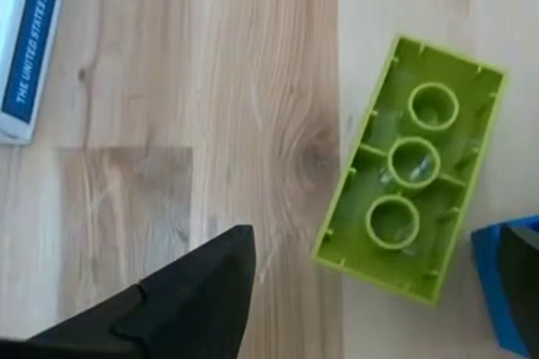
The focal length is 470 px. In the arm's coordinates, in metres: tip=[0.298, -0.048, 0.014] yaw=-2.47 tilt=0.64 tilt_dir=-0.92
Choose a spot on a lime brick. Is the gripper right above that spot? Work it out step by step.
Lime brick: at (411, 170)
Spot straight below the gripper: (382, 251)
Error right in the image ≈ 0.008 m
Error up in the image ≈ 0.021 m
Image right, in the arm's axes = (cos(yaw), sin(yaw)) = (cos(-2.47), sin(-2.47)) = (-0.783, -0.622)
Image up, in the arm's axes = (-sin(yaw), cos(yaw)) = (0.622, -0.783)
Move = error right × image right + error up × image up = 0.008 × (-0.783, -0.622) + 0.021 × (0.622, -0.783) = (0.007, -0.021) m
Target = tip + move = (0.298, -0.048) + (0.007, -0.021) = (0.305, -0.069) m
Distance to move = √(0.007² + (-0.021)²) = 0.022 m
Lined up (within 0.02 m)? 0.022 ≥ 0.02, so no
